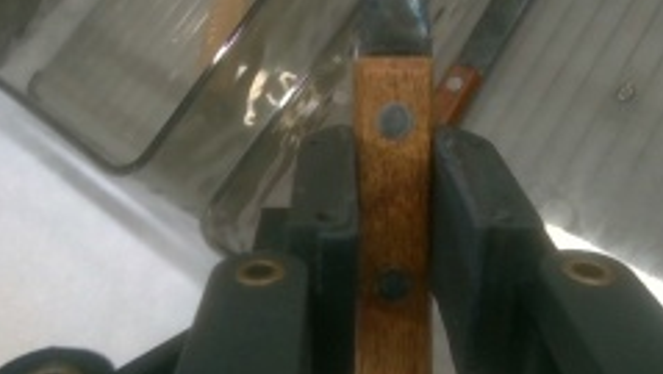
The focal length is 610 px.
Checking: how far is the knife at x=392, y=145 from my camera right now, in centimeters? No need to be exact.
9
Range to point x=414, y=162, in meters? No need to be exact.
0.09
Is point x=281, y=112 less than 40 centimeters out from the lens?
Yes.
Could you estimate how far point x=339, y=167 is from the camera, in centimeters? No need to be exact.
8
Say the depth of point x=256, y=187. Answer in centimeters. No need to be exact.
18
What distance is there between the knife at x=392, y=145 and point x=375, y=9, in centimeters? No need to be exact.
2
